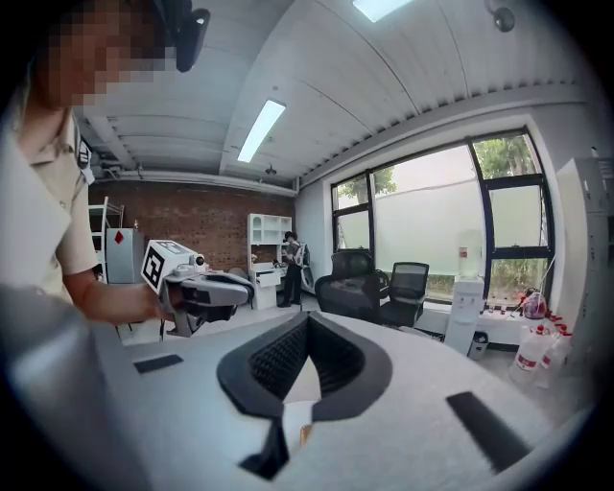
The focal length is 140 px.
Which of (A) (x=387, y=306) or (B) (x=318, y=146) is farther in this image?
(B) (x=318, y=146)

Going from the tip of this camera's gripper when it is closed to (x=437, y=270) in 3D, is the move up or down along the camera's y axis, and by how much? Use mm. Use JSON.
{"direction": "down", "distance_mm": 389}

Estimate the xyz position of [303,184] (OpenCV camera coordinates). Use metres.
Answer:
(-0.145, -1.395, 3.447)

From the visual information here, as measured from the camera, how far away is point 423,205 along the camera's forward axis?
5.963 feet

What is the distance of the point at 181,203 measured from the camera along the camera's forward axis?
234.5cm

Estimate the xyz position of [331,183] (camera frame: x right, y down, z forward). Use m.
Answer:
(0.510, -1.323, 3.195)

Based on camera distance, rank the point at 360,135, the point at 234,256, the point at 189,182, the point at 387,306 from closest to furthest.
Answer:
1. the point at 387,306
2. the point at 360,135
3. the point at 189,182
4. the point at 234,256

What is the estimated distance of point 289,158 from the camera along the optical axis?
2.64 metres

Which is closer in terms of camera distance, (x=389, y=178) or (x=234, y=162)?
(x=389, y=178)

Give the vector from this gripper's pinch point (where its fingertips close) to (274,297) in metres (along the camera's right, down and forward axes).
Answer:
(-0.712, 1.138, 2.730)

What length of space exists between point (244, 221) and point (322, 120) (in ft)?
8.39

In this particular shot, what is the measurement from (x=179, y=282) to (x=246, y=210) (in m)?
3.35

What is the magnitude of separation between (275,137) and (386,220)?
2291 millimetres

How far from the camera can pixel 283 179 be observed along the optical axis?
3.59 m

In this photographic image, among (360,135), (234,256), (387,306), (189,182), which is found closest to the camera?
(387,306)

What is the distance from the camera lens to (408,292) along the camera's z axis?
61.63 inches

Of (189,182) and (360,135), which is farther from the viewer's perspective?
(189,182)

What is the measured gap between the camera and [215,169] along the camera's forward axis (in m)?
2.61

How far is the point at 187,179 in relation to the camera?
6.963 ft

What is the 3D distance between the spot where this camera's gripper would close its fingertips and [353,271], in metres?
0.90

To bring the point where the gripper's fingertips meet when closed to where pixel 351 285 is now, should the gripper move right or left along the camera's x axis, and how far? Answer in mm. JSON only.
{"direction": "right", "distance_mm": 287}

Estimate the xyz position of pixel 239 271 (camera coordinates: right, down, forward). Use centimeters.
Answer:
(-155.3, 69.5, 297.3)

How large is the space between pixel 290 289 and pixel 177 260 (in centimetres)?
284.1

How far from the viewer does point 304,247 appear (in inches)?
114.21

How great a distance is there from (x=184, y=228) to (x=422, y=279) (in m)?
4.08

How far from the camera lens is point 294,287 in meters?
2.95

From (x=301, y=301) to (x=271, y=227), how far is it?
1.82 metres
